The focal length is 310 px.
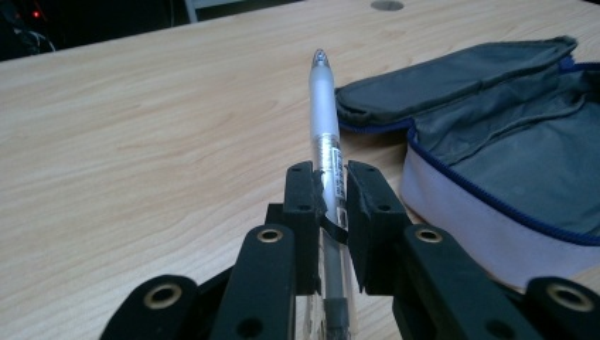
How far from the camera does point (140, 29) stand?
1191mm

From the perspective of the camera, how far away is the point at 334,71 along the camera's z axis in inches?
12.93

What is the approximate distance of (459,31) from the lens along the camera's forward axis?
393 mm

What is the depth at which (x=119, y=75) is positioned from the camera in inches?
13.24

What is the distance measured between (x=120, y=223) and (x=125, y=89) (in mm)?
177

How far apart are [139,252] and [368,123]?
0.556 ft

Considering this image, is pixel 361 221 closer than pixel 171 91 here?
Yes

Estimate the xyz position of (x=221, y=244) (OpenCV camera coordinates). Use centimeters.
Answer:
(-4.8, 4.5, 18.8)

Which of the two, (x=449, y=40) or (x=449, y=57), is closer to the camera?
(x=449, y=57)

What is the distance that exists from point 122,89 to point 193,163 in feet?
0.493

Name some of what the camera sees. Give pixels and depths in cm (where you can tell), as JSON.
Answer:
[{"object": "open grey pencil case", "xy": [495, 133], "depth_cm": 23.4}, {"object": "clear white pen", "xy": [324, 112]}]

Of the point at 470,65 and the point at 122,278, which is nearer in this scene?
the point at 122,278

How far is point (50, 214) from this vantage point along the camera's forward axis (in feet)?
0.674

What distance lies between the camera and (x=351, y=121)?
8.89 inches

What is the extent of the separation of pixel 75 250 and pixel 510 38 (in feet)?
1.603

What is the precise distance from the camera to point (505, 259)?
0.150 meters

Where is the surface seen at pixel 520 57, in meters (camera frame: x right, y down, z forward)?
(0.189, -0.097, 0.262)

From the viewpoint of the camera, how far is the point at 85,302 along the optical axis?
6.48 inches
